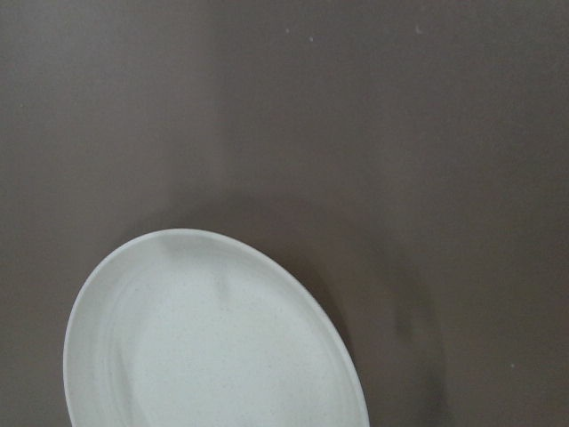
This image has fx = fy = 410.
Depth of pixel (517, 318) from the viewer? 0.18 m
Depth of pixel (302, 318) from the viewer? 0.21 m
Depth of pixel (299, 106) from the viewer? 0.22 m
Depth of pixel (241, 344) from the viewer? 0.24 m
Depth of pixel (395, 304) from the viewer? 0.20 m
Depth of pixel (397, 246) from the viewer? 0.20 m
